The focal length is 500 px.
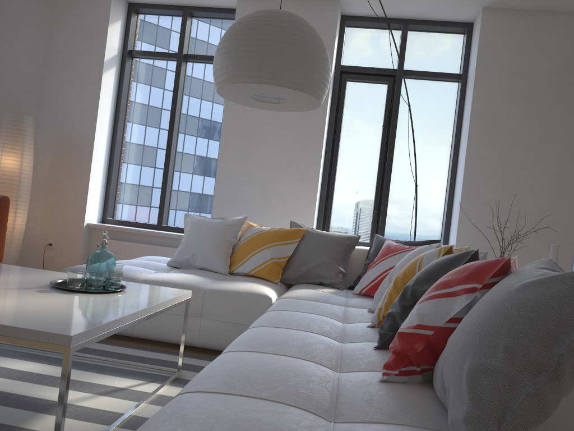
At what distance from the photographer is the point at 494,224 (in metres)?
4.47

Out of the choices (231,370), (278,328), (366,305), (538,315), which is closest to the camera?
(538,315)

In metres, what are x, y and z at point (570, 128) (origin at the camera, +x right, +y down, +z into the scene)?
(2.51, -0.77, 4.40)

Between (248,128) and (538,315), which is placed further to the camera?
(248,128)

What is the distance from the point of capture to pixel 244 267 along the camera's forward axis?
3.49 metres

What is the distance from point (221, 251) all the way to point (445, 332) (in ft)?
7.76

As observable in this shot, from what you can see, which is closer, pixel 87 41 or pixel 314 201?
pixel 314 201

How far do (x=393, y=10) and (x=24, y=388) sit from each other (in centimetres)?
439

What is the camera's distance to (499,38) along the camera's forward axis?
4505mm

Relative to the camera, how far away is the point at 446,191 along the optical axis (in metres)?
4.98

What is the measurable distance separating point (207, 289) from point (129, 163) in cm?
297

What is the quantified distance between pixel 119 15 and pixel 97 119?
1.14 meters

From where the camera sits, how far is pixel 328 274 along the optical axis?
136 inches

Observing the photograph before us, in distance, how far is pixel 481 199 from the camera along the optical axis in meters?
4.49

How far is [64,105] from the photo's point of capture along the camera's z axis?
16.6 feet

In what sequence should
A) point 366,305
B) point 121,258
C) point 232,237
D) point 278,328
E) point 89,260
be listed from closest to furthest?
point 278,328
point 89,260
point 366,305
point 232,237
point 121,258

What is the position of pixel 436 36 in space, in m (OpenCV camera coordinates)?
(1.52, -1.81, 5.04)

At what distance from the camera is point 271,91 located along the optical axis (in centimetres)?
237

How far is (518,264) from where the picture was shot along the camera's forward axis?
443cm

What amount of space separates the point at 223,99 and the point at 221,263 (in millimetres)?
2406

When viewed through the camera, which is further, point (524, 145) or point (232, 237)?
point (524, 145)

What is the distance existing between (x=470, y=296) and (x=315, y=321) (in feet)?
3.05

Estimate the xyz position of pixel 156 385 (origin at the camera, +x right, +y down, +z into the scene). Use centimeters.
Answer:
(-61, 80, 234)
